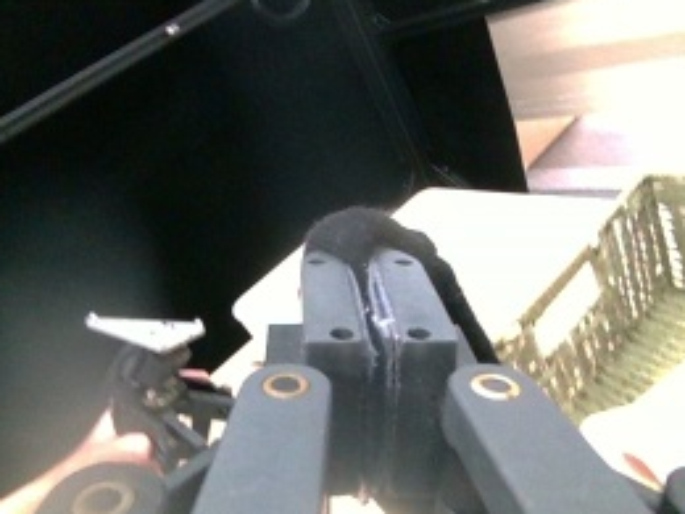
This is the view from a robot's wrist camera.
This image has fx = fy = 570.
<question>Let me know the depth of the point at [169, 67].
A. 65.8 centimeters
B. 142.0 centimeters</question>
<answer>B.</answer>
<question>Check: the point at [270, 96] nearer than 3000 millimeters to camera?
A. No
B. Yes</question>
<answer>B.</answer>
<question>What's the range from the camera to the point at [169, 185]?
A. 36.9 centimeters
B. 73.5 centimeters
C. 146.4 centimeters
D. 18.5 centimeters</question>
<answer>C.</answer>
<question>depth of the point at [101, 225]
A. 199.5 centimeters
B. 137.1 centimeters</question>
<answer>B.</answer>
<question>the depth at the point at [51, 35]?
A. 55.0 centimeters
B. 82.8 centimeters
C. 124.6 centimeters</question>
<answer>C.</answer>
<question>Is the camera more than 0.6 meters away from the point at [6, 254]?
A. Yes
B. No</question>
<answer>A.</answer>
